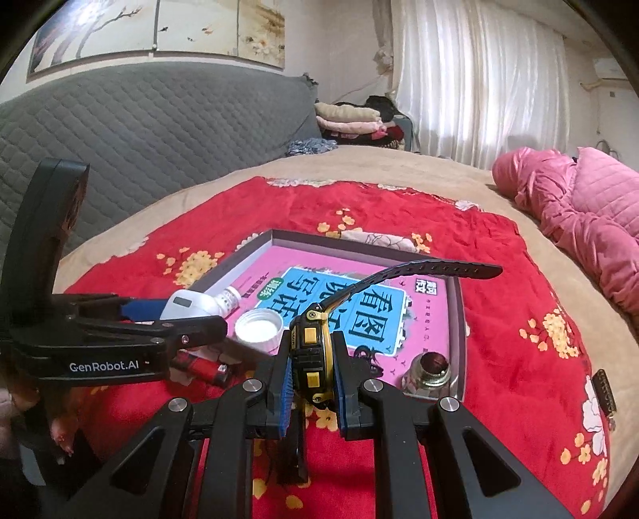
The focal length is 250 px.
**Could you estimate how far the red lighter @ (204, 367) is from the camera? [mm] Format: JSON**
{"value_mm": 218}

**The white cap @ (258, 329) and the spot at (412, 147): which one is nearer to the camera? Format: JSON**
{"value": "white cap @ (258, 329)"}

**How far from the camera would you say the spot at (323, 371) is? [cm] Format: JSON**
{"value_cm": 8.9}

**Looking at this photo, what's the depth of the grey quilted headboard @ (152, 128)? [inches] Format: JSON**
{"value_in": 23.4}

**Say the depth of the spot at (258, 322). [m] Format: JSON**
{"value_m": 0.256}

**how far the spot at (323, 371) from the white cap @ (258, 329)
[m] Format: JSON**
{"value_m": 0.172}

